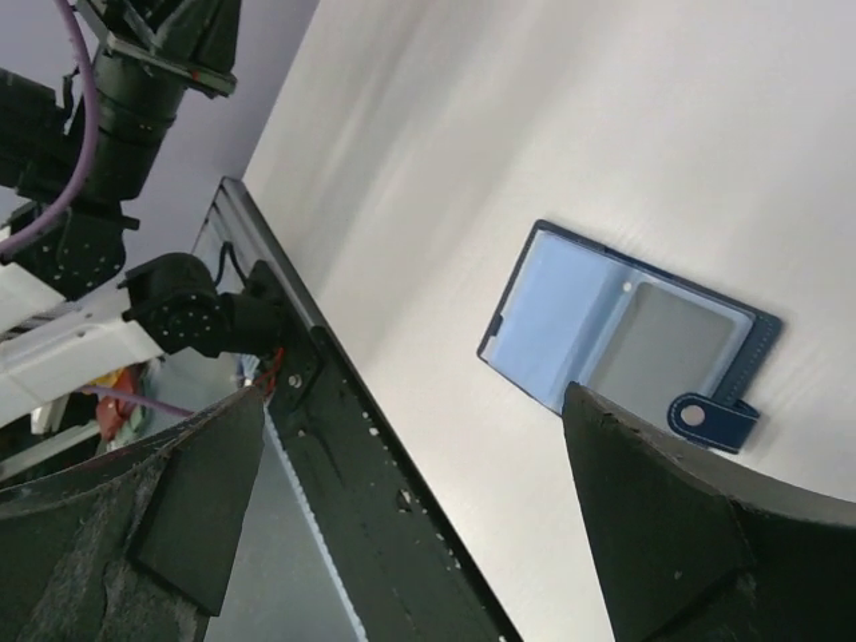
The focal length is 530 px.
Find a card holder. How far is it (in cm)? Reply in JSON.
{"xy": [586, 314], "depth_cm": 30.9}
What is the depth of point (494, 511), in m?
0.347
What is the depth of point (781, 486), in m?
0.082
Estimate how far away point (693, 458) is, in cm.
9.3
